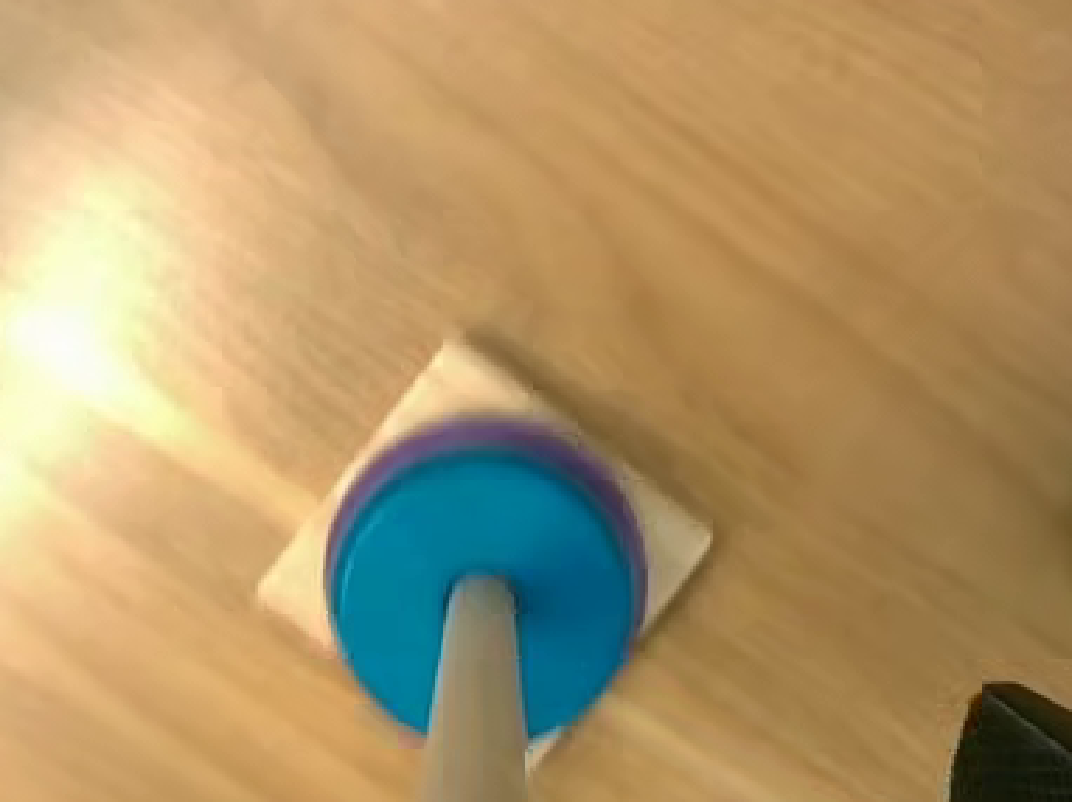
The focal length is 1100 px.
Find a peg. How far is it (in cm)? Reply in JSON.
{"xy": [470, 792], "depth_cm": 13.2}
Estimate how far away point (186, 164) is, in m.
0.294
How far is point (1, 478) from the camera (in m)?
0.299
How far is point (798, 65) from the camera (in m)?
0.285
